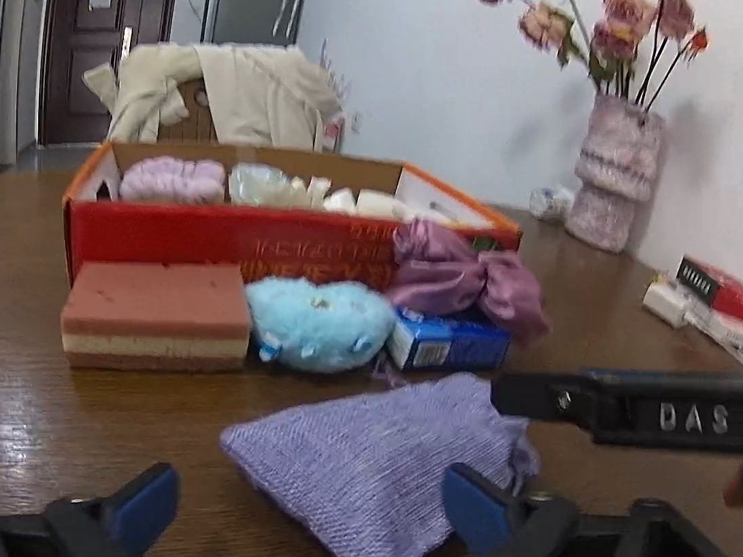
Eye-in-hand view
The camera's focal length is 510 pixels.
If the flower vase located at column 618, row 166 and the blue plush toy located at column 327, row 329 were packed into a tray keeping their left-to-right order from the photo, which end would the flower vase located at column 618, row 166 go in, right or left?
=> Right.
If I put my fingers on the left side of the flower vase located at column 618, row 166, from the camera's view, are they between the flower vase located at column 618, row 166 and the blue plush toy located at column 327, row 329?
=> Yes.
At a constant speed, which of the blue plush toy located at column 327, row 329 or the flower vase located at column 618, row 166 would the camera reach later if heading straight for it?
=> The flower vase.
